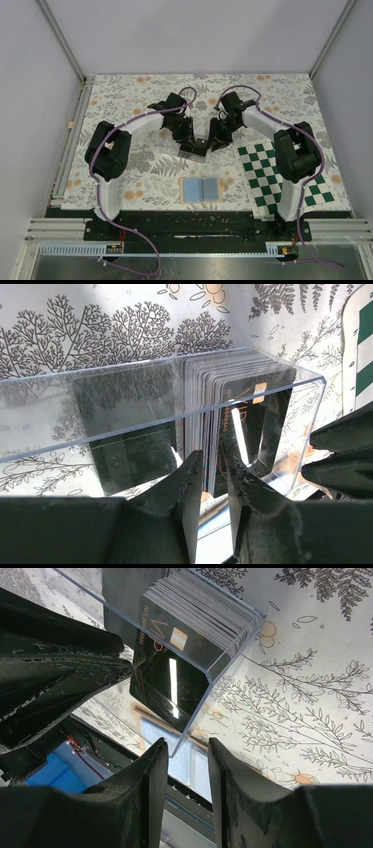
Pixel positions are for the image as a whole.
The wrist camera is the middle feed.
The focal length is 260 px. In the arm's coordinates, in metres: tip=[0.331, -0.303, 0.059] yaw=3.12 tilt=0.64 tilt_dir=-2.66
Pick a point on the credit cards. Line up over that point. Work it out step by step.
Credit cards: at (244, 397)
Going straight down, the gripper lands at: (205, 447)
Gap right in the picture ≈ 0.014 m
Gap up in the picture ≈ 0.037 m
Picture right, in the arm's axes = (cos(yaw), sin(yaw)) = (cos(3.12), sin(3.12)) = (-1.000, 0.022)
Picture up, in the arm's axes = (-sin(yaw), cos(yaw)) = (-0.022, -1.000)
Move = gap right × picture right + gap up × picture up = 0.014 × (-1.000, 0.022) + 0.037 × (-0.022, -1.000) = (-0.015, -0.037) m
New position = tip + move = (0.331, -0.303) + (-0.015, -0.037) = (0.316, -0.340) m
Length of the move = √((-0.015)² + (-0.037)²) = 0.040 m
Lined up to begin with (within 0.02 m)? 0.040 ≥ 0.02, so no
